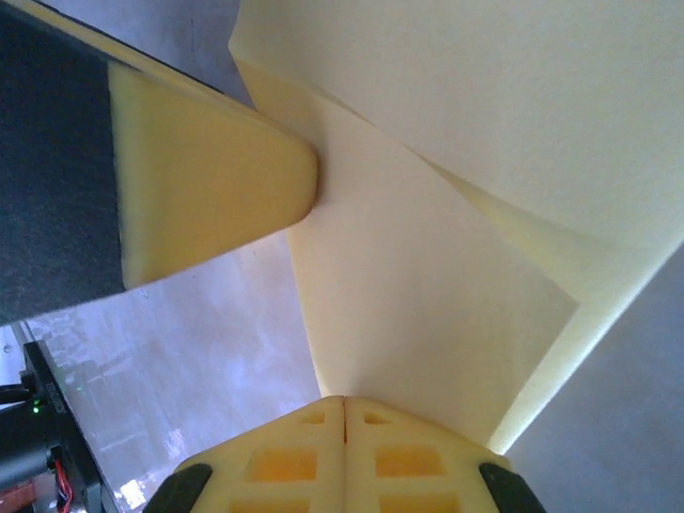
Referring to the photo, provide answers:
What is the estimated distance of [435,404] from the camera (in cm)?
7.9

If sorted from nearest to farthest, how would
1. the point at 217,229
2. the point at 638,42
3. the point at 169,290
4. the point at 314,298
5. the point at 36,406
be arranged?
the point at 638,42 < the point at 217,229 < the point at 314,298 < the point at 169,290 < the point at 36,406

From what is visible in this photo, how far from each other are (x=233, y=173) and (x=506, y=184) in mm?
45

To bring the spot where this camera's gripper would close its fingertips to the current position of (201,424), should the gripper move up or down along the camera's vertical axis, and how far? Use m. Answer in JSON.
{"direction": "down", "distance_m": 0.026}

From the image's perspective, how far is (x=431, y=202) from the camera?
72mm

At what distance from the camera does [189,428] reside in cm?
16.6

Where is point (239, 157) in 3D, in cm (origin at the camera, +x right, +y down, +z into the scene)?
(-1.8, -1.8, 7.3)

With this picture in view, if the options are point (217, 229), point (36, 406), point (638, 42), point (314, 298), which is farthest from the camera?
point (36, 406)

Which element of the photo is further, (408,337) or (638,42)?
(408,337)

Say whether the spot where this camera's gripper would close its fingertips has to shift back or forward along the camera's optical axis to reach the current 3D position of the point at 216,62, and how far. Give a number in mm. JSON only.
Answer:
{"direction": "forward", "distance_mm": 19}

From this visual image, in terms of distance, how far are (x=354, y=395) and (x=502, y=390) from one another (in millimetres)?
35

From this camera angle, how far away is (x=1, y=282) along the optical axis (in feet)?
0.200

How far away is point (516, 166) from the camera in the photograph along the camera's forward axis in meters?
0.062

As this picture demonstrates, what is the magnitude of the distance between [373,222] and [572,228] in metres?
0.036

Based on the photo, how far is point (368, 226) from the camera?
0.083 meters

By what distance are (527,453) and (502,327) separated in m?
0.021

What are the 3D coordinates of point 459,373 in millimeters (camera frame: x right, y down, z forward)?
(21, 20, 74)

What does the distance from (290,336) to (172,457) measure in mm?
120

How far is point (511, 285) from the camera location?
6.5 centimetres

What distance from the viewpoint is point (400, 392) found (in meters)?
0.084

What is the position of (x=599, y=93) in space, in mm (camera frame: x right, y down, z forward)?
(33, -21, 53)

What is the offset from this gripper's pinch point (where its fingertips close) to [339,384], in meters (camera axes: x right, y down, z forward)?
(-0.001, -0.007, 0.004)

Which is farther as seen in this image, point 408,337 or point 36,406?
point 36,406

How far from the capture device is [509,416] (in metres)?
0.069

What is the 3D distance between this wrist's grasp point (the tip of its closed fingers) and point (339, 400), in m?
0.009

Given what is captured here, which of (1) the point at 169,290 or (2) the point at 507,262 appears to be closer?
(2) the point at 507,262

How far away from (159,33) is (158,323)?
0.350ft
